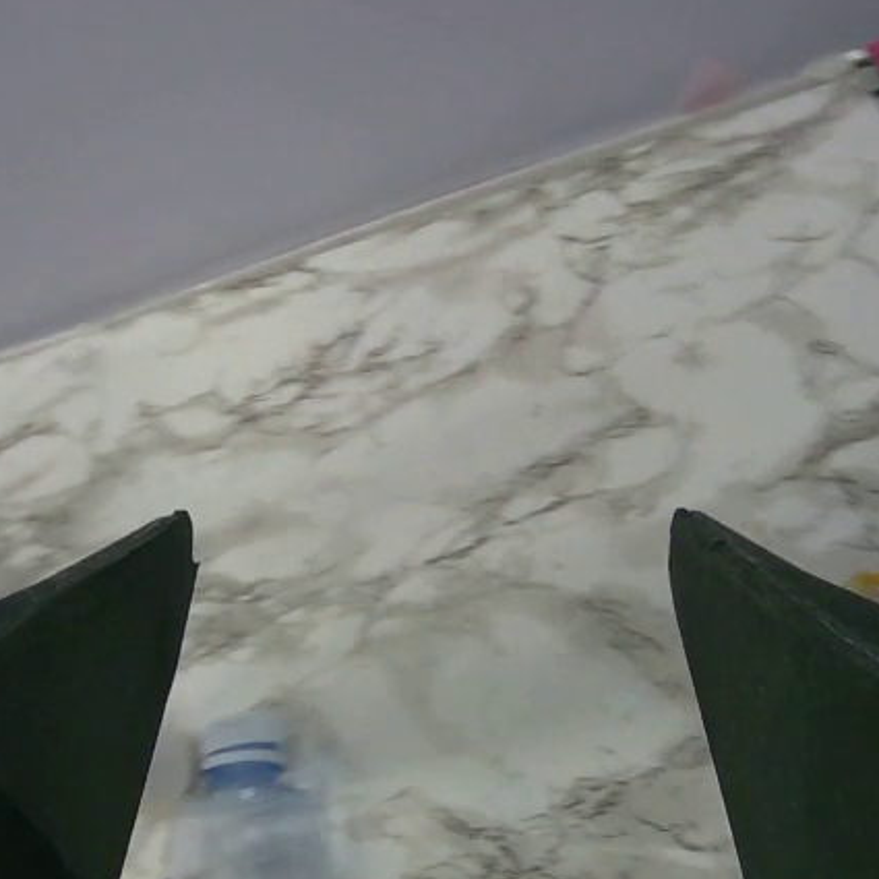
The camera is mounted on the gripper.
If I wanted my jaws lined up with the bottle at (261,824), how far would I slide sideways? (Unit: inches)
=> left: 3.0 in
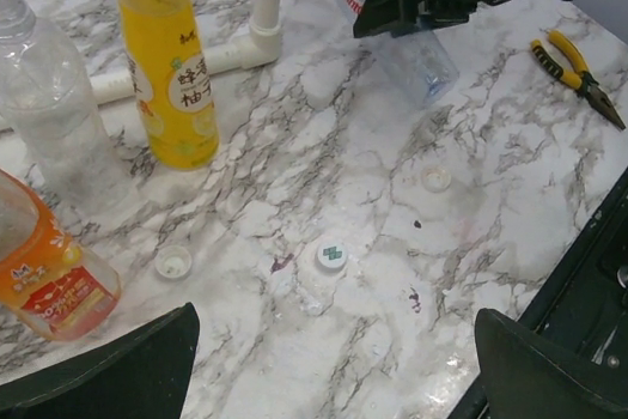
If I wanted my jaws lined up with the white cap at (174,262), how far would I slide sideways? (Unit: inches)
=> left: 6.3 in
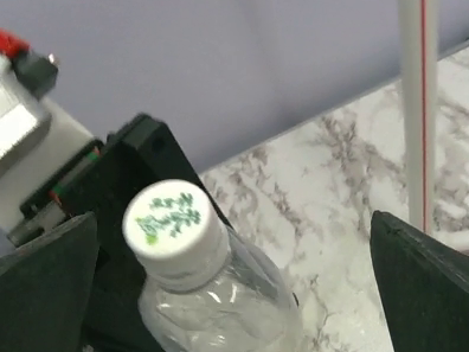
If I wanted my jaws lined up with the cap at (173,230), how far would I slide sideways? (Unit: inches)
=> left: 0.7 in
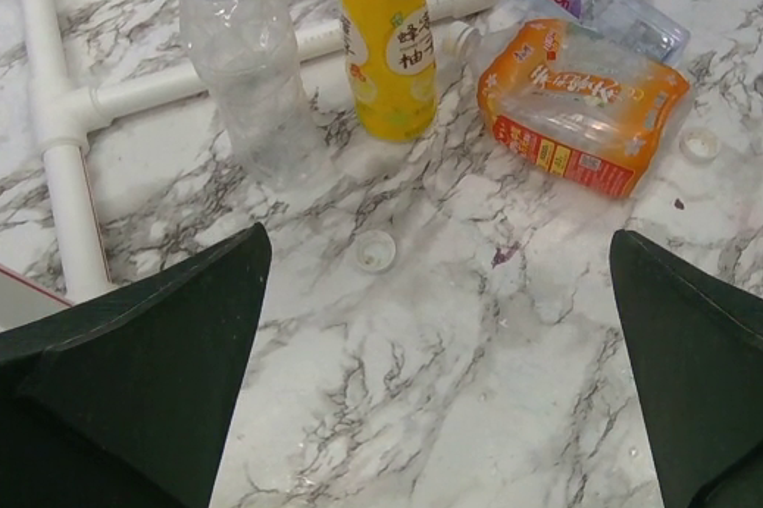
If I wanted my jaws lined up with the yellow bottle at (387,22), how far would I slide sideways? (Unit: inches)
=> left: 1.6 in
